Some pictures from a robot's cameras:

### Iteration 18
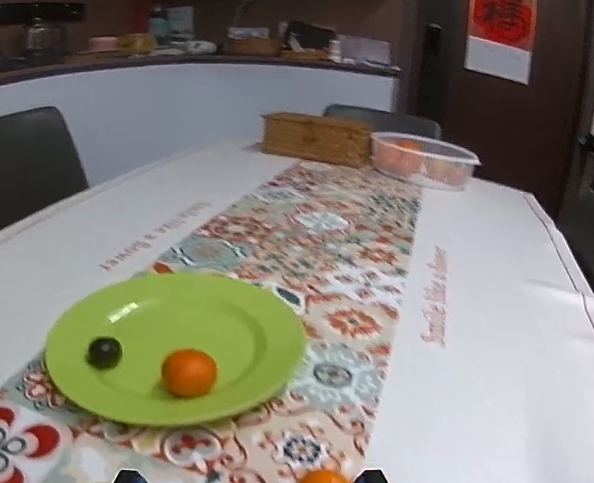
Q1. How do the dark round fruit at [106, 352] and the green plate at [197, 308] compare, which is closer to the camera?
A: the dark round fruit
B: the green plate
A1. A: the dark round fruit

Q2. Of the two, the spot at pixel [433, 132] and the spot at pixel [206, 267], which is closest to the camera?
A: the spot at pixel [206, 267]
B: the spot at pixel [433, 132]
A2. A: the spot at pixel [206, 267]

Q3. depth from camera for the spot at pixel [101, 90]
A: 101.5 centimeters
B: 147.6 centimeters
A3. B: 147.6 centimeters

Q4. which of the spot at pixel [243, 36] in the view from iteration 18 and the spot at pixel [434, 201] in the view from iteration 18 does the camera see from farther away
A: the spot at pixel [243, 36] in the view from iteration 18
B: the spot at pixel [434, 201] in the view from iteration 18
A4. A: the spot at pixel [243, 36] in the view from iteration 18

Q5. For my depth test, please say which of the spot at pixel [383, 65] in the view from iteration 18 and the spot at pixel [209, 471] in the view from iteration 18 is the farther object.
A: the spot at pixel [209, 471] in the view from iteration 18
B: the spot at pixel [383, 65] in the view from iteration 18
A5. B: the spot at pixel [383, 65] in the view from iteration 18


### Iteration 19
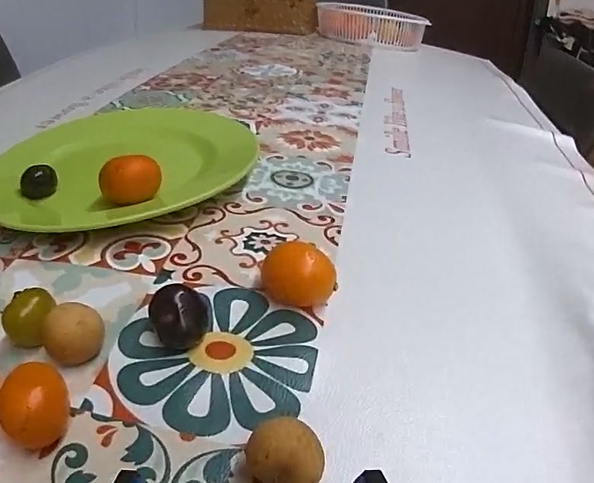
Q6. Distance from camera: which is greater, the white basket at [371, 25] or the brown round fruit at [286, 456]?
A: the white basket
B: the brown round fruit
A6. A: the white basket

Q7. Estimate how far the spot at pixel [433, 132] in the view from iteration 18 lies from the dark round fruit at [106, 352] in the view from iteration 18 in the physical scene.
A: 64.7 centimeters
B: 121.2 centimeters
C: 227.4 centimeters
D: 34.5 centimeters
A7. B: 121.2 centimeters


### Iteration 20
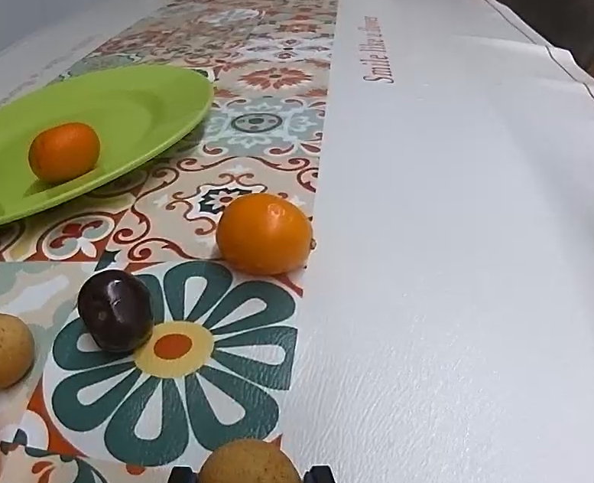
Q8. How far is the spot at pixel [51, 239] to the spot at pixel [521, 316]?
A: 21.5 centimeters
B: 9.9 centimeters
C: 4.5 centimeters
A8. A: 21.5 centimeters


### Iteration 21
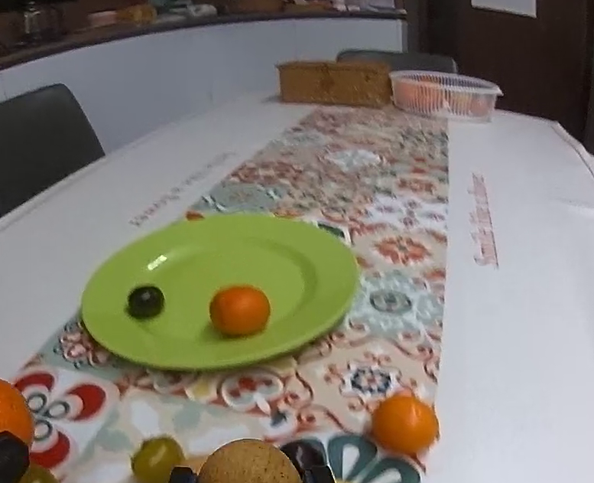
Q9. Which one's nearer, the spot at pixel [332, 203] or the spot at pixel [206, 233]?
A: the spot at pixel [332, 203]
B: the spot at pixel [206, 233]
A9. B: the spot at pixel [206, 233]

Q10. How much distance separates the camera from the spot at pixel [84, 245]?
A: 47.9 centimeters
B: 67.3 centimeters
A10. A: 47.9 centimeters

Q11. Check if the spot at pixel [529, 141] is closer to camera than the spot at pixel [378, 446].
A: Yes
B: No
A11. B: No


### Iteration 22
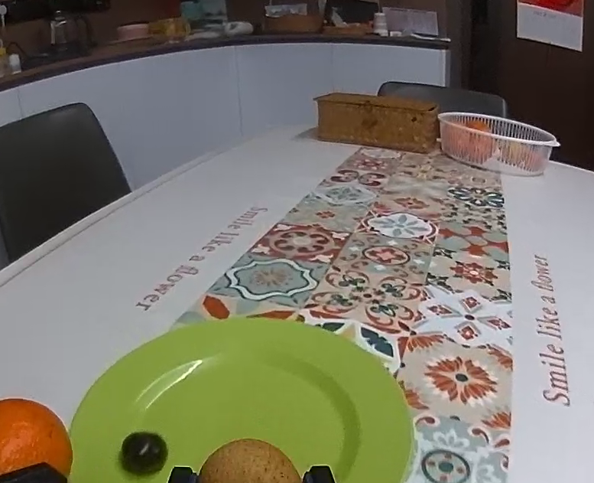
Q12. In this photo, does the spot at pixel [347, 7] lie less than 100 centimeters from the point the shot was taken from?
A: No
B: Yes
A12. A: No

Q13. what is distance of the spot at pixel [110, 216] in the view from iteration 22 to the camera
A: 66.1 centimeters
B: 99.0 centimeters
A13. A: 66.1 centimeters

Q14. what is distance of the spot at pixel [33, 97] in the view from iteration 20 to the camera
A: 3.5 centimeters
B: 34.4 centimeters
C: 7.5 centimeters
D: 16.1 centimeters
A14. B: 34.4 centimeters

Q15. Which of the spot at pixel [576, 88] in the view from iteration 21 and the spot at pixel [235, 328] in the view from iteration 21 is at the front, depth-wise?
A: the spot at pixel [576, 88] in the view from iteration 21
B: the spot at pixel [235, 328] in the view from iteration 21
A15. B: the spot at pixel [235, 328] in the view from iteration 21

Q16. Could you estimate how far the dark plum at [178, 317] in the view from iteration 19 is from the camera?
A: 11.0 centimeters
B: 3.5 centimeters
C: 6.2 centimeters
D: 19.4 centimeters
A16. D: 19.4 centimeters

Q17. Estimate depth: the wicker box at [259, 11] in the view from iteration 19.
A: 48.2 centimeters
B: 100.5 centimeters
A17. B: 100.5 centimeters

